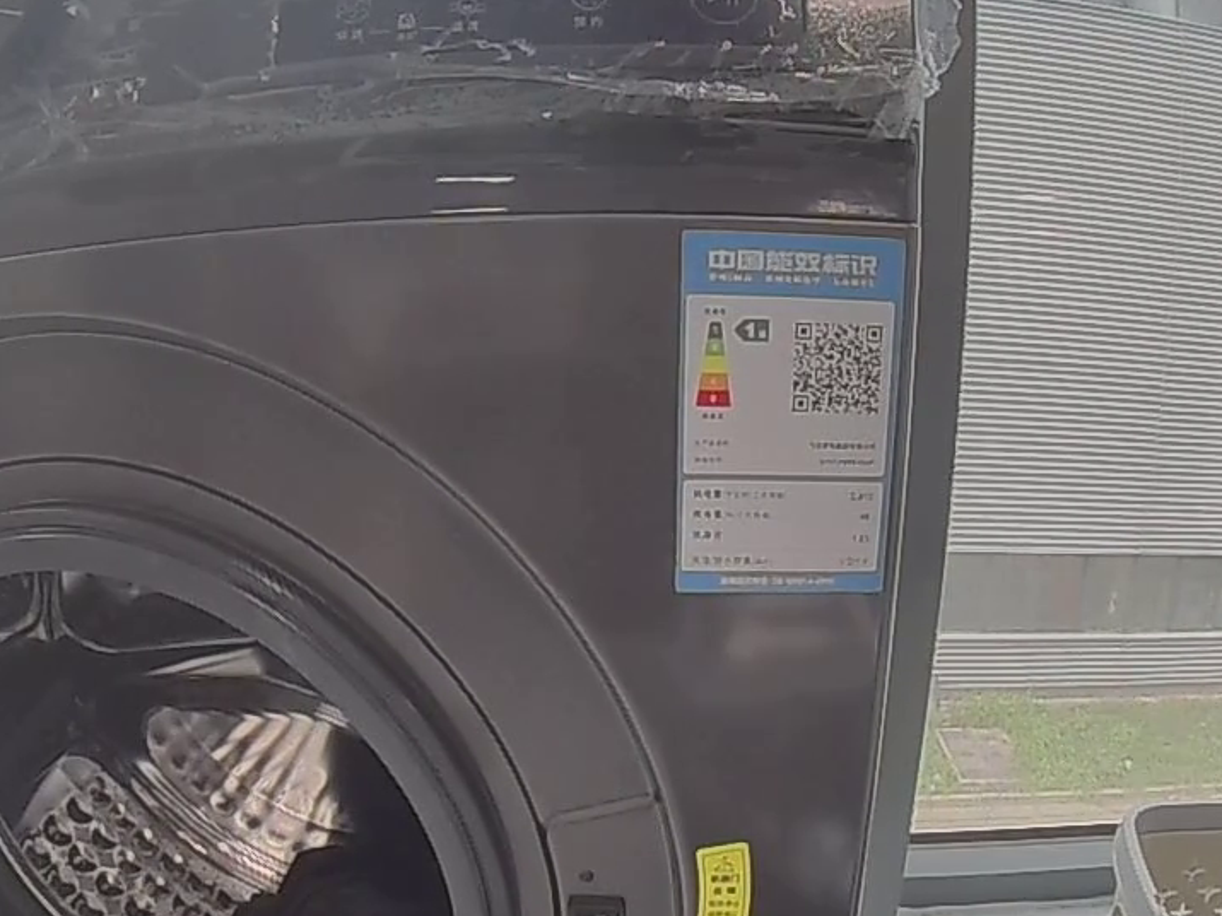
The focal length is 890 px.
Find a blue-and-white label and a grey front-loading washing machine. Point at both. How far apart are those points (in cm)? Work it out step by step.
Blue-and-white label: at (788, 323), depth ≈ 25.6 cm
Grey front-loading washing machine: at (252, 387), depth ≈ 26.3 cm
Gap across the image ≈ 16.8 cm
Depth gap = 26.3 − 25.6 = 0.7 cm
Total distance = √(gap across the image² + depth gap²) = √(16.8² + 0.7²) = 16.8 cm
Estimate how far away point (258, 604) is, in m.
0.286
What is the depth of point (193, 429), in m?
0.269
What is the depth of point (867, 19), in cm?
22.2
